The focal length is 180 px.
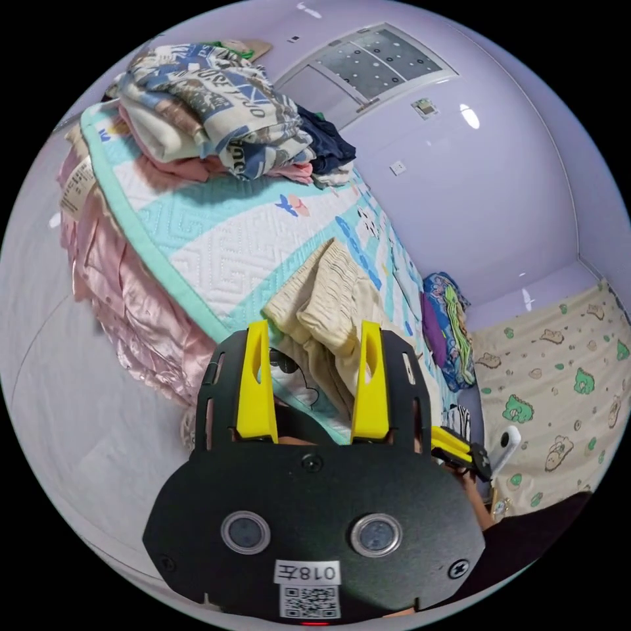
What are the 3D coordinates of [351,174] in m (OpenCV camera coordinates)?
(0.237, -0.993, 1.011)

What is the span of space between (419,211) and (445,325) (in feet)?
3.190

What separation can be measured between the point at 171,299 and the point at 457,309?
1835 mm

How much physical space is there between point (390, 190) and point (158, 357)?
1756 millimetres

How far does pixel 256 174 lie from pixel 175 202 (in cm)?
9.1

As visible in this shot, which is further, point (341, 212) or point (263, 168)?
point (341, 212)

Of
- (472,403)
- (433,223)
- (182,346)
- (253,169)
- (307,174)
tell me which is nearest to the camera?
(253,169)

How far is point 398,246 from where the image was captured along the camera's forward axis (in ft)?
4.127

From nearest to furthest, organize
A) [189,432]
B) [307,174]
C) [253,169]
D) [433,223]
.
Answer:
[253,169] < [307,174] < [189,432] < [433,223]

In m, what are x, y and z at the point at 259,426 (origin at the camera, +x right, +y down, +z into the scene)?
(-0.022, 0.041, 0.063)

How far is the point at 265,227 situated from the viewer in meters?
0.209

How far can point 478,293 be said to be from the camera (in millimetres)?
1511

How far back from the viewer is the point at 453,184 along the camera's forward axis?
1.011 metres

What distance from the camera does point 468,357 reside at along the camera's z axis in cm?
115.8

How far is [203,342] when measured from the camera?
0.590 ft

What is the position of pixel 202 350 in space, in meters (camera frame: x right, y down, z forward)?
(-0.130, 0.033, 0.184)

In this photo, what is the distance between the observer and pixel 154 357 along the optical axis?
262 mm

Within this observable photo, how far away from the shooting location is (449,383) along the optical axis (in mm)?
1153

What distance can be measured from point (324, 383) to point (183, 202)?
0.260 meters

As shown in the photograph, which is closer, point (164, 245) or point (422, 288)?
point (164, 245)

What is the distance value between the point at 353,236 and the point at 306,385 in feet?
1.492

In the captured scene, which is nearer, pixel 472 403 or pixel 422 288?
pixel 472 403

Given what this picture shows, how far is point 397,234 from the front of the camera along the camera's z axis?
145.6 centimetres
